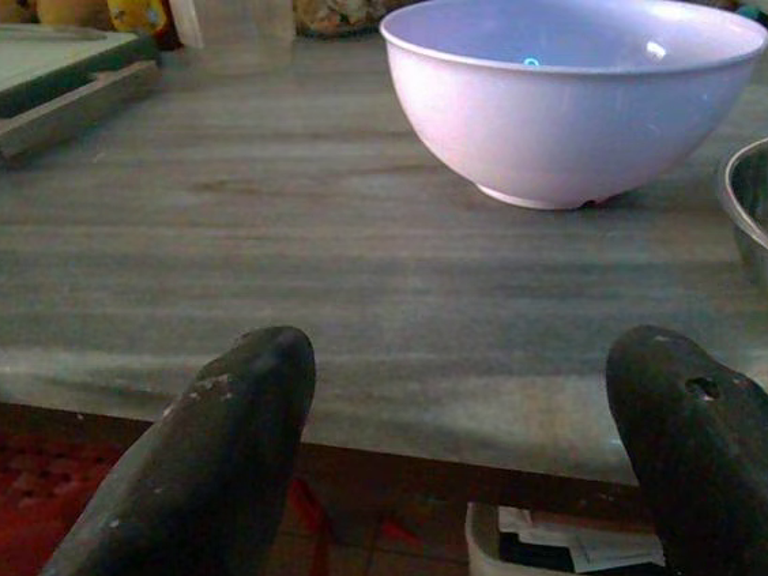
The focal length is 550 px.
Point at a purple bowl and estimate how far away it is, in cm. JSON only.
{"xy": [572, 96], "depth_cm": 16.3}
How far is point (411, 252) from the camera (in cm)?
20.0
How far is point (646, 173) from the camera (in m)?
0.189
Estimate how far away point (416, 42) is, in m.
0.228
